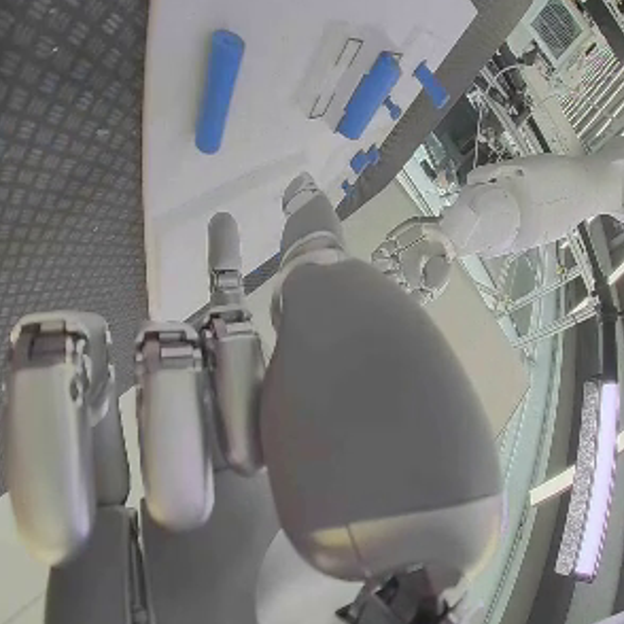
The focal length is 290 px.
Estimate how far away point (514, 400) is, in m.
1.121
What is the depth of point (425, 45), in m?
0.232
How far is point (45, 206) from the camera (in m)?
0.104
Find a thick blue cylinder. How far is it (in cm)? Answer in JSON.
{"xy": [223, 47], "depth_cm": 9.8}
